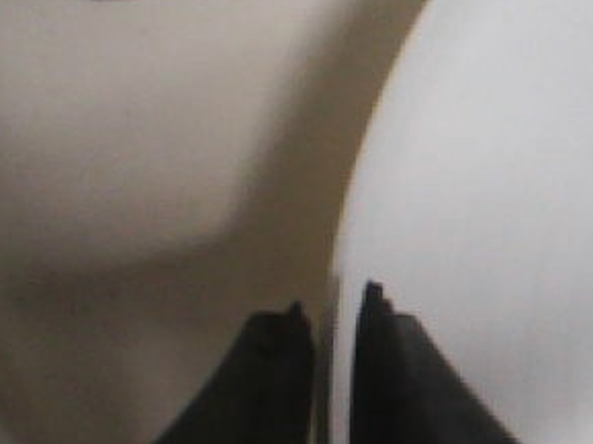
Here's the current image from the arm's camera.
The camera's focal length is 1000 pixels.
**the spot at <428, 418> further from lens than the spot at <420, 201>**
Nope.

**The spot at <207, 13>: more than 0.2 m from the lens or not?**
Nope.

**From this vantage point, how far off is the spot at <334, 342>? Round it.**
0.14 m.

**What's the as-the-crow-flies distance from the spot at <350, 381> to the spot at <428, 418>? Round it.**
0.03 m.

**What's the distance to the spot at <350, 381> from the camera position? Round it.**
0.13 m.

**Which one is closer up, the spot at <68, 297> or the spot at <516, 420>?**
The spot at <68, 297>.

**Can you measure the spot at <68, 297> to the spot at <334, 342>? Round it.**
0.04 m.

